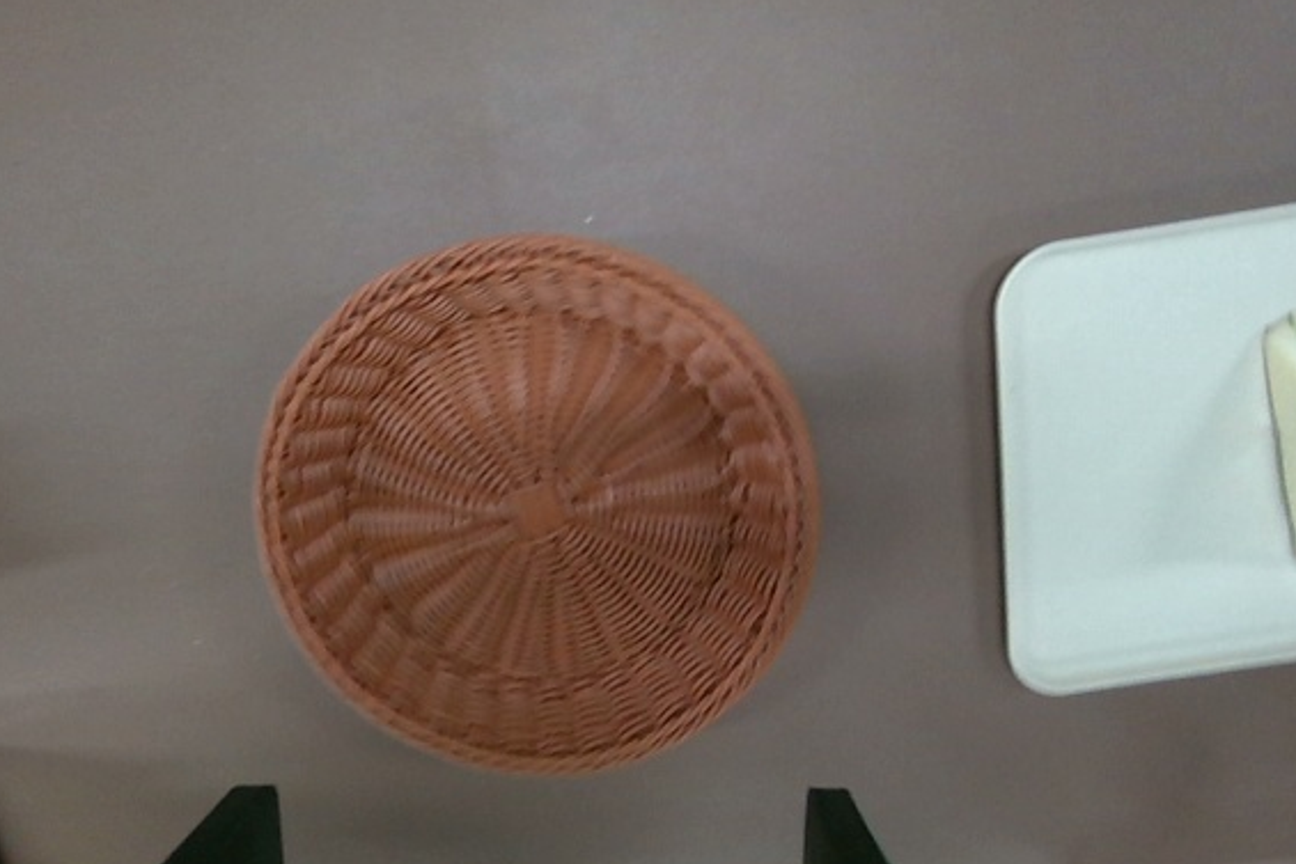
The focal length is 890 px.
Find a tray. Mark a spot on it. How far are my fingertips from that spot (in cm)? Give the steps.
Where the fingertips would meet: pixel (550, 800), depth ≈ 16.3 cm
Tray: pixel (1127, 459), depth ≈ 50.9 cm
Forward = object depth - fingertip depth = 50.9 - 16.3 = 34.6 cm
Right of the fingertips ≈ 30.6 cm
Down from the fingertips ≈ -8.5 cm
Total distance = √(forward² + right² + down²) = √(34.6² + 30.6² + (-8.5)²) = 47.0 cm
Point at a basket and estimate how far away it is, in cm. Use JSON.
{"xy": [537, 505], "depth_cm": 50.4}
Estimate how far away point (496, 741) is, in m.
0.511
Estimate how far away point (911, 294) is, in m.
0.485
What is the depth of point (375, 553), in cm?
51.4
